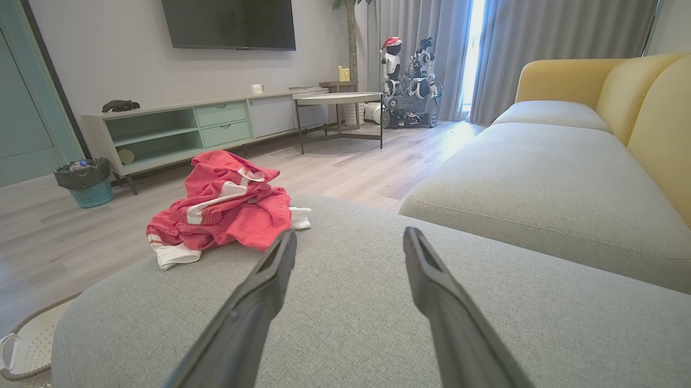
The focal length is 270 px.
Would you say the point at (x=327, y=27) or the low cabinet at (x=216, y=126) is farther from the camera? the point at (x=327, y=27)
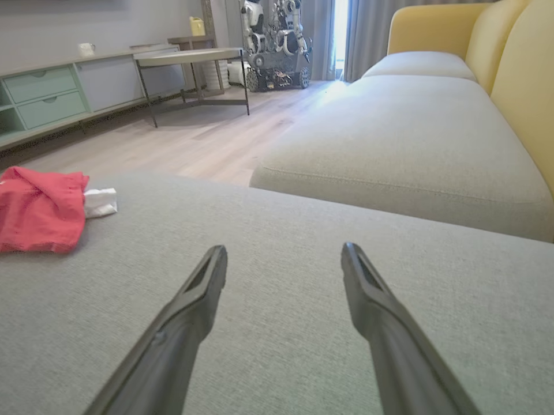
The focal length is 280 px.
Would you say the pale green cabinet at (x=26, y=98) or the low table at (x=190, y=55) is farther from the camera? the low table
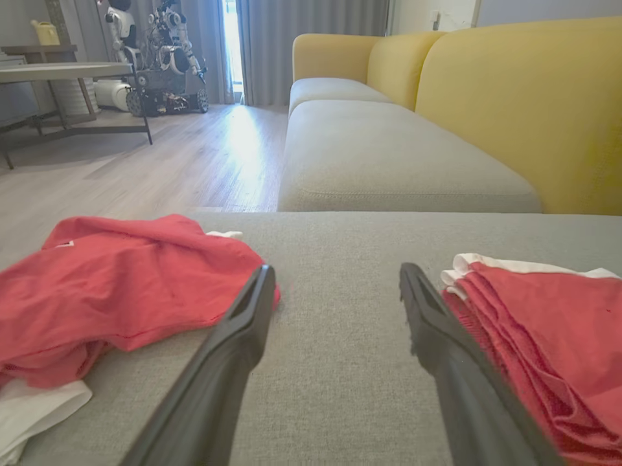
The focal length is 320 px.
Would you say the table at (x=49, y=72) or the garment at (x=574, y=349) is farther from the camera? the table
